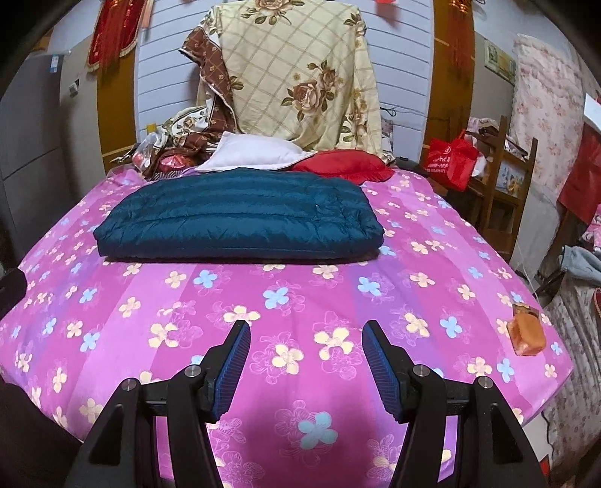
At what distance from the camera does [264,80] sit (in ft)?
2.720

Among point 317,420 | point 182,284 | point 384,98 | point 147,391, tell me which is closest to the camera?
point 147,391

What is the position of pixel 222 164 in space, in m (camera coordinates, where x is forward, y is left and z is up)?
(0.743, 0.289, 0.368)

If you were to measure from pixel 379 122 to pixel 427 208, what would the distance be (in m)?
0.570

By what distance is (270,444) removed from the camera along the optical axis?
0.165m

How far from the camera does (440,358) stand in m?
0.239

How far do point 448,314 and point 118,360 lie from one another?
46.4 centimetres

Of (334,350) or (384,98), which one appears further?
(384,98)

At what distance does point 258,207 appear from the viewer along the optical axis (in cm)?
36.4

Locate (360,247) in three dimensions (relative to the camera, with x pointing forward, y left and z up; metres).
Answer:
(0.360, -0.092, 0.029)

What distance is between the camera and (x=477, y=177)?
0.925m

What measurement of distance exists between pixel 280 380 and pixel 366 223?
0.266m

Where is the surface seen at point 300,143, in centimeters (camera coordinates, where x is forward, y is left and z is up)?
(102.0, 0.9, 60.2)

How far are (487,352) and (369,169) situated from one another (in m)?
0.719

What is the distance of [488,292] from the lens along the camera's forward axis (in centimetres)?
33.6

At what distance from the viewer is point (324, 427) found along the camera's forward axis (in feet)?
0.593

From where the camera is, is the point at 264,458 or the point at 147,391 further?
the point at 264,458

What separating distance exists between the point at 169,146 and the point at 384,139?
113.6cm

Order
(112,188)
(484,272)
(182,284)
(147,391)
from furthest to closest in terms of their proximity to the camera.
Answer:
1. (112,188)
2. (484,272)
3. (182,284)
4. (147,391)

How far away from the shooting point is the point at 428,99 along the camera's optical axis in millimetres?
965

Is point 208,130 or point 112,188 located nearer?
point 112,188

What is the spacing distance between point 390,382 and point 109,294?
0.414 m

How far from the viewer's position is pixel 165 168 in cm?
84.4
